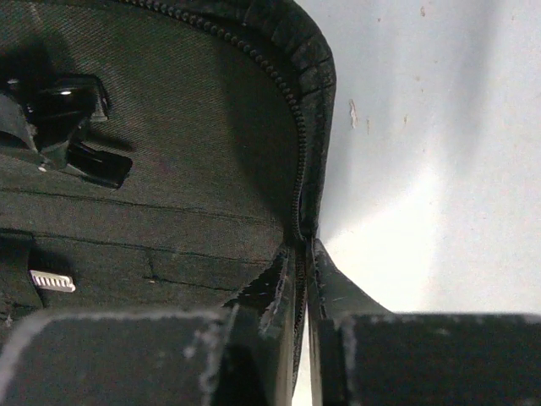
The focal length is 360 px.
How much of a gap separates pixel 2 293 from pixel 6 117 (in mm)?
108

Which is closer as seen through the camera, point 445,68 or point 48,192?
point 445,68

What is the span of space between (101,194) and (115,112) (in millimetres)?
38

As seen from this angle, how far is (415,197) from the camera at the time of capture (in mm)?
136

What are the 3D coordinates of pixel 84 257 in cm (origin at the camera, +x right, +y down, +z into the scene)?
(-8.8, 2.6, 17.9)

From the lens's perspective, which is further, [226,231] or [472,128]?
[226,231]

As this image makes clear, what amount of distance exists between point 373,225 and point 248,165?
55mm

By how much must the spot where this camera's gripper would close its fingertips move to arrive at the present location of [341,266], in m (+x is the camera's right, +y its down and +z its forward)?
(0.018, 0.009, 0.004)

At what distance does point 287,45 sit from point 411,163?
0.200 ft

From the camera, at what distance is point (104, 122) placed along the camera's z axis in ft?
0.485

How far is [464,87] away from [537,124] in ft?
0.096

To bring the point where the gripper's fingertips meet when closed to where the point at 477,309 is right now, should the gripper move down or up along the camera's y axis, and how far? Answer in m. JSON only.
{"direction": "down", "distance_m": 0.028}

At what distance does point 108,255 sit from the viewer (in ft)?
0.578

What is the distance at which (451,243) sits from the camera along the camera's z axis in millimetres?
140

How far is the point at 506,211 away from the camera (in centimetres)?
13.1

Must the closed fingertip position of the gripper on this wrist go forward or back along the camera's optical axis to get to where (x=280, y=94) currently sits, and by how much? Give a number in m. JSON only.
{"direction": "back", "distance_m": 0.018}

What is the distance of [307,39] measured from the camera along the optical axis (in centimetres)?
12.1

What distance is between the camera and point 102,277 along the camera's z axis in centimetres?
18.2

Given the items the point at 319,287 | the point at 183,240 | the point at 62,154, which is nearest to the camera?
the point at 319,287

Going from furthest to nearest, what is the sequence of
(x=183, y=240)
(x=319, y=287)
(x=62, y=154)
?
(x=183, y=240) > (x=62, y=154) > (x=319, y=287)

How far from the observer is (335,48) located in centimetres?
12.1

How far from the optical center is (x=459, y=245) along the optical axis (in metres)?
0.140

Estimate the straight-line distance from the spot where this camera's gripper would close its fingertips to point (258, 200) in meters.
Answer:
0.026

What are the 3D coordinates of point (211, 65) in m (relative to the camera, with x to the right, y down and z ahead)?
(-0.021, -0.049, 0.132)

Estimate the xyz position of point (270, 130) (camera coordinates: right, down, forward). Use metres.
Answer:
(0.000, -0.027, 0.137)

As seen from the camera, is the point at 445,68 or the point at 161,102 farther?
the point at 161,102

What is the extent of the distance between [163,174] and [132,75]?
3.9cm
